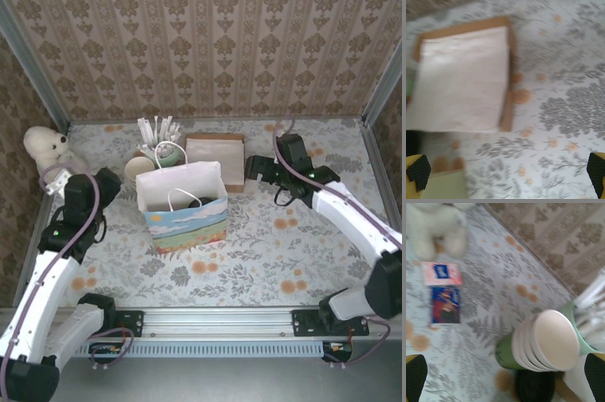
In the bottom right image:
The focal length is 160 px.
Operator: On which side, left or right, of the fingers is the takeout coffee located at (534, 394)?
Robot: right
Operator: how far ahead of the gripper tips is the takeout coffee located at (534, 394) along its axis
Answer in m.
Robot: 0.147 meters
